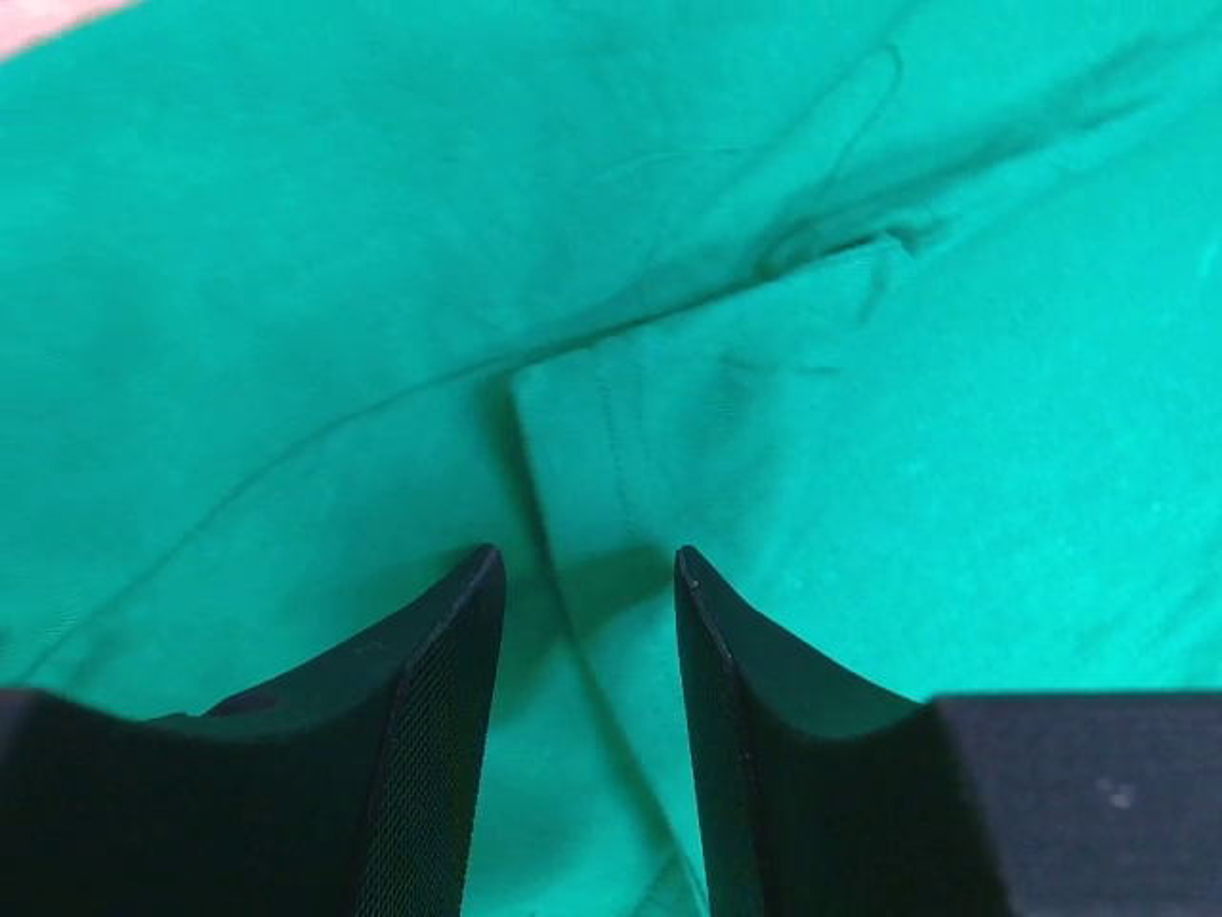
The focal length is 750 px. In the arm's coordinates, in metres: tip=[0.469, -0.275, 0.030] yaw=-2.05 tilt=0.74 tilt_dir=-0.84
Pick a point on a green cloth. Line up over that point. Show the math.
Green cloth: pixel (829, 295)
Spot straight below the gripper: (578, 540)
Gap right in the picture: about 0.056 m
Gap up in the picture: about 0.049 m
Picture right, in the arm's axes = (cos(yaw), sin(yaw)) = (cos(-2.05), sin(-2.05)) = (-0.461, -0.887)
Picture up, in the arm's axes = (-sin(yaw), cos(yaw)) = (0.887, -0.461)
Move = gap right * picture right + gap up * picture up = 0.056 * (-0.461, -0.887) + 0.049 * (0.887, -0.461) = (0.018, -0.072) m
New position = tip + move = (0.469, -0.275) + (0.018, -0.072) = (0.487, -0.347) m
Distance to move = sqrt(0.018^2 + (-0.072)^2) = 0.074 m
Lined up to begin with (within 0.02 m)? 0.074 >= 0.02, so no
